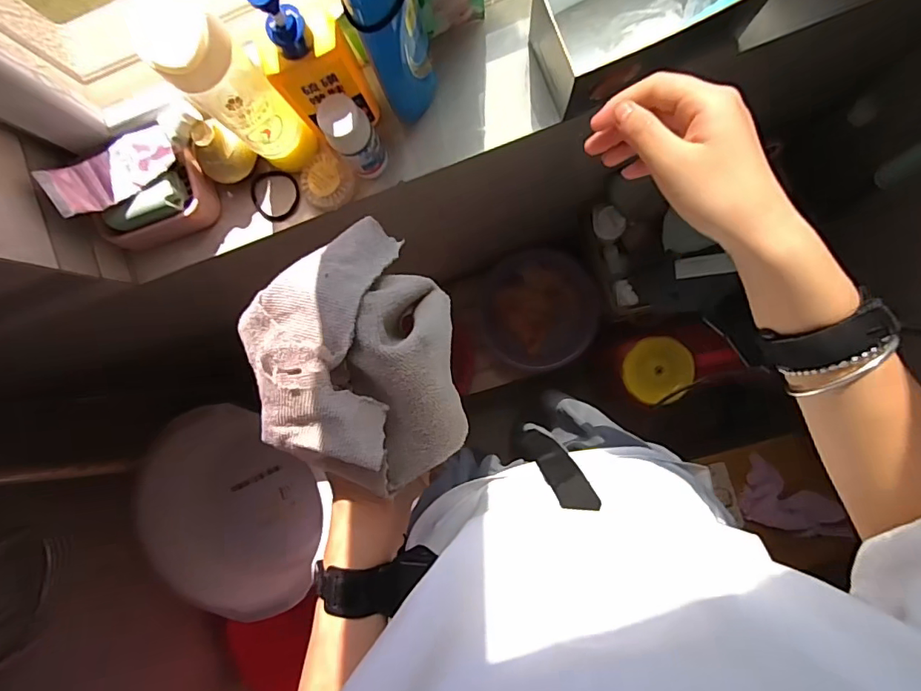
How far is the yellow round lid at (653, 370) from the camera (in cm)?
91.8
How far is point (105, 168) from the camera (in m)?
0.474
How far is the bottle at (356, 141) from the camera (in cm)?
48.1
